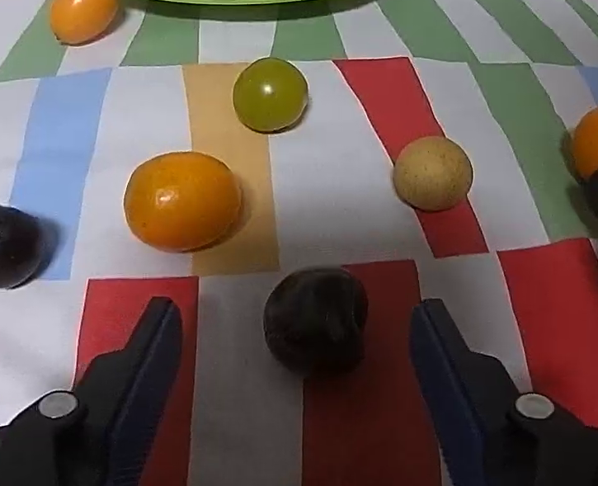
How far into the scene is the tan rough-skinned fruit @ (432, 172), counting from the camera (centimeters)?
Around 16.0 centimeters
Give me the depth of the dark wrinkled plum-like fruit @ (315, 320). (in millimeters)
Around 125 millimeters
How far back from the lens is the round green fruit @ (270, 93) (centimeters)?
Around 17.9 centimeters
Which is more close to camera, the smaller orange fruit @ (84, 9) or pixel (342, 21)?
The smaller orange fruit @ (84, 9)
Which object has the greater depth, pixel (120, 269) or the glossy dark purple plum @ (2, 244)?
Pixel (120, 269)
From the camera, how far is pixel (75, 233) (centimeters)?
Around 16.0 centimeters
